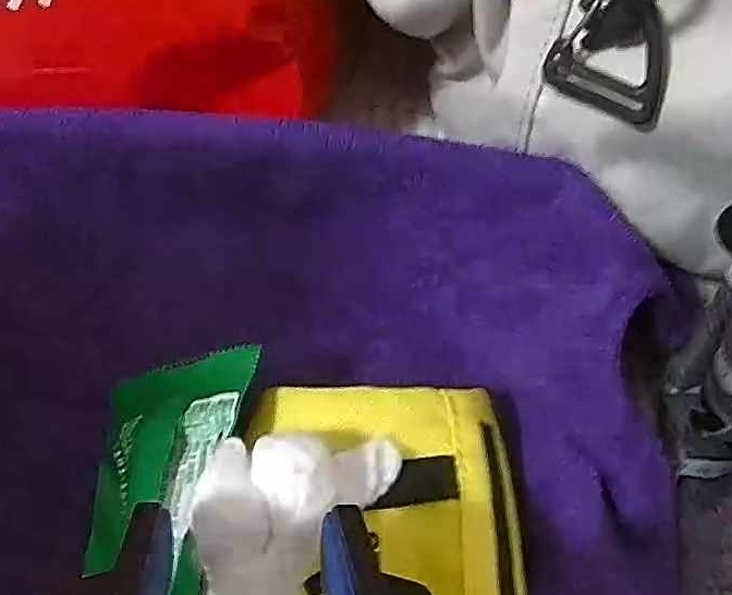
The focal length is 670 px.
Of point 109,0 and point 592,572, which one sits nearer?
point 592,572

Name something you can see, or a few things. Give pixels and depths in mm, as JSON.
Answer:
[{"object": "purple towel", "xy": [124, 267], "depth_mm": 204}, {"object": "white glove", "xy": [266, 594], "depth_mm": 118}]

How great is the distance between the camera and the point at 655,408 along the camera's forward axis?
0.15 metres

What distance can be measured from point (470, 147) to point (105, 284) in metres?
0.12

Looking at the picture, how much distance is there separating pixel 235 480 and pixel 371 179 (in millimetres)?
98

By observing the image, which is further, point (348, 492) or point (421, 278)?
point (421, 278)

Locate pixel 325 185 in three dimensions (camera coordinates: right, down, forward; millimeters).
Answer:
(-12, -33, 196)

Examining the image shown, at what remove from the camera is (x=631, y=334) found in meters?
0.15

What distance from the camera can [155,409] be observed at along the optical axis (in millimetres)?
162

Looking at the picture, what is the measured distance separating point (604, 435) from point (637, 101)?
0.09 meters

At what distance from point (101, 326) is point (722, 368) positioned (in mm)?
173

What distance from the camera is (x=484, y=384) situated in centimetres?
16.5

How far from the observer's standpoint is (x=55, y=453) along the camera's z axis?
0.17 m

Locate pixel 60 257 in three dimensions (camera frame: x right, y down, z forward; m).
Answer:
(-0.100, -0.014, 0.206)

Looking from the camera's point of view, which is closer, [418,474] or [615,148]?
[418,474]

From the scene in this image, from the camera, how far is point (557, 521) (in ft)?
0.45

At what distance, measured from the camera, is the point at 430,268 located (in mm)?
187

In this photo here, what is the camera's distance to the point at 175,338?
7.53 inches
